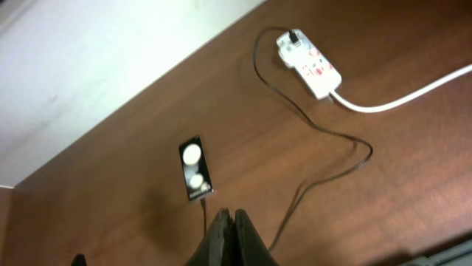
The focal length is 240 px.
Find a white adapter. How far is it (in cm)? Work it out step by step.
Pixel: (300, 55)
Opposite edges: (298, 71), (319, 51)
Size in pixels = sqrt((319 - 298)^2 + (71 - 51)^2) = 29 px
Real size: about 6.8 cm
Distance = focal length * real size / size in pixels = 240 * 6.8 / 29 = 56.3 cm
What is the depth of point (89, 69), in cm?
72.6
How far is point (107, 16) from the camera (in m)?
0.633
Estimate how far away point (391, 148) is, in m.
0.434
